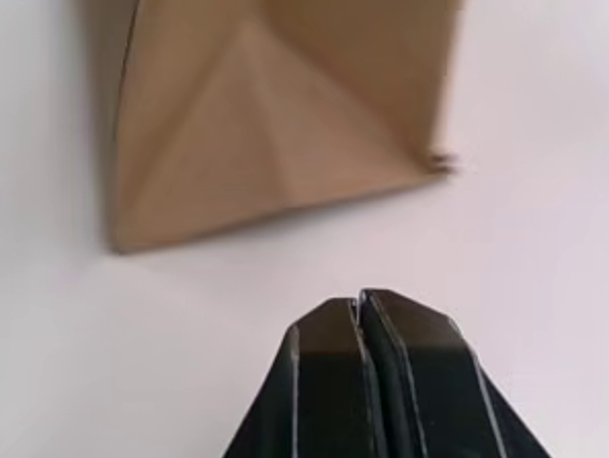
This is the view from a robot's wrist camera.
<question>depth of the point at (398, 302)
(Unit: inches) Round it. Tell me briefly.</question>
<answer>In this image, the depth of the point at (398, 302) is roughly 3in.</answer>
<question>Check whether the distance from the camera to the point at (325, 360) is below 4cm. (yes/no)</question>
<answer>No</answer>
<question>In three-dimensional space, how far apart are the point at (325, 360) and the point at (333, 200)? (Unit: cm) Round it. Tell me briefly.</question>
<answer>The estimated distance from the point at (333, 200) to the point at (325, 360) is 13cm.</answer>
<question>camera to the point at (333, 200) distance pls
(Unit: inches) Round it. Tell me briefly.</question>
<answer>The camera sees the point at (333, 200) at a depth of 8in.</answer>
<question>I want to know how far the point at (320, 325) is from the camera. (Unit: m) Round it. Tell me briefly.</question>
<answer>Relative to the camera, the point at (320, 325) sits at a depth of 0.08m.</answer>
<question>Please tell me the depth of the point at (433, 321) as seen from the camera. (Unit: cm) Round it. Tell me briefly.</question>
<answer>The range from the camera to the point at (433, 321) is 8cm.</answer>
